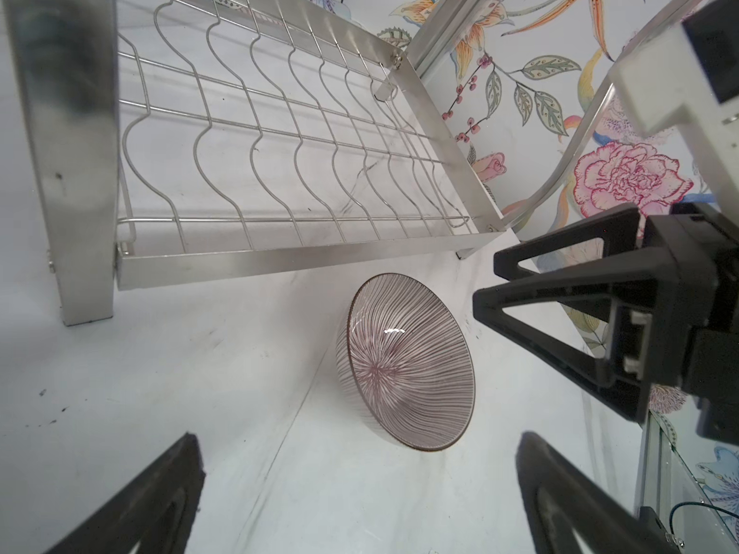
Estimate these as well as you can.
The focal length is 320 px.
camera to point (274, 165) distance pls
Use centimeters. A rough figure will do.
Roughly 29 cm from the viewpoint.

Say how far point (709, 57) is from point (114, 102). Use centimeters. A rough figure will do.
Roughly 19 cm in a straight line.

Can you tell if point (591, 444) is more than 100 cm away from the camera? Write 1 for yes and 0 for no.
0

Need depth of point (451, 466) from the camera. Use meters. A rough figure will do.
Estimated at 0.27 m.

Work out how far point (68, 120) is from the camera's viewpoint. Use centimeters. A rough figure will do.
It's roughly 8 cm from the lens.

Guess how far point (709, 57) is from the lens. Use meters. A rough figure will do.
Maybe 0.11 m.

